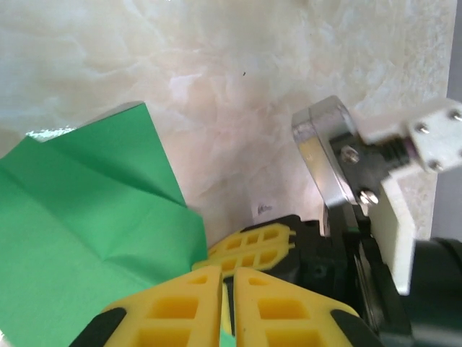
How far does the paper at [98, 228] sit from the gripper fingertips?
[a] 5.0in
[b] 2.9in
b
